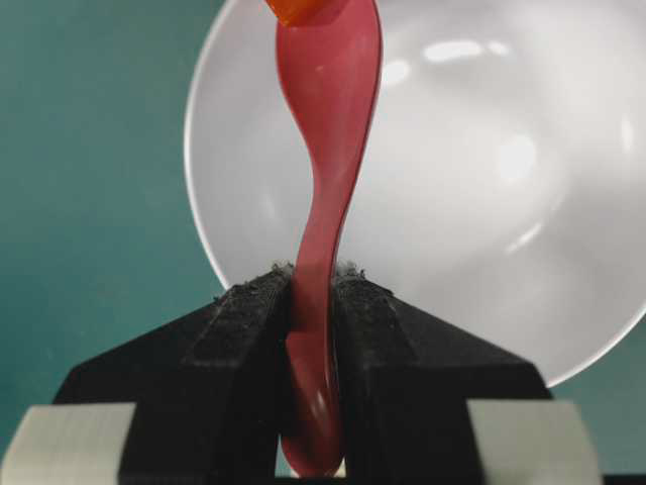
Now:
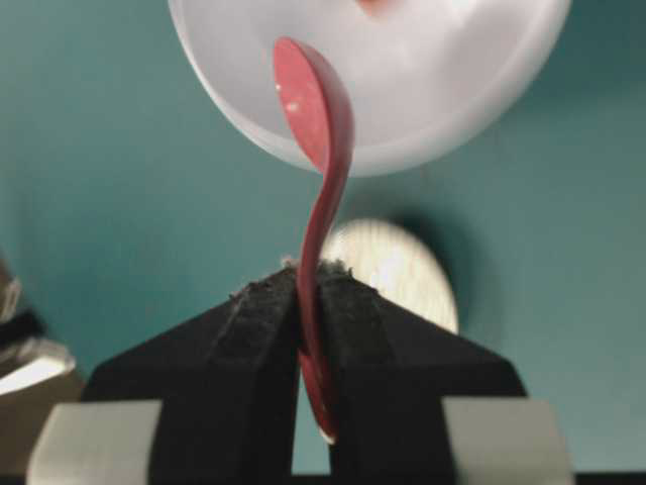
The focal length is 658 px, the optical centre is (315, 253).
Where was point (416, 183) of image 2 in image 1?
hidden
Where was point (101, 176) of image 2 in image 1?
[39, 258]
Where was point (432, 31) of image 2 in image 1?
[474, 228]
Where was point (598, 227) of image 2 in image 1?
[599, 443]
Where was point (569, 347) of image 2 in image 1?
out of view
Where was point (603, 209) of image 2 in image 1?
[608, 427]
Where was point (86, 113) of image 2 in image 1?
[29, 187]
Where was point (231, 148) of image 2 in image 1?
[206, 269]
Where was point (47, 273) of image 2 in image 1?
out of view
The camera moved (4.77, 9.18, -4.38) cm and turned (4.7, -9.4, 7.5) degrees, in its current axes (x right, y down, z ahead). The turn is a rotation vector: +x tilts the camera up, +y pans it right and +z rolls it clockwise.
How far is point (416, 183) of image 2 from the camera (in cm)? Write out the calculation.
Same point in image 1: hidden, so can't triangulate
Estimated depth: about 31.5 cm
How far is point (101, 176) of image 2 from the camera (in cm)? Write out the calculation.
Same point in image 1: (39, 258)
Lens distortion: small
Without the rotation = (39, 258) rotated by (-4.7, 9.4, -7.5) degrees = (164, 338)
Disparity in y = 338 - 176 = 162 px
Pixels from centre = 338 - 253 = 85 px
Depth = (focal length * move down - pixels from centre * move ahead) / disparity = (658 * 9.18 - 85 * (-4.38)) / 162 = (6040.44 - (-372.3)) / 162 = 6412.74 / 162 = 39.6 cm
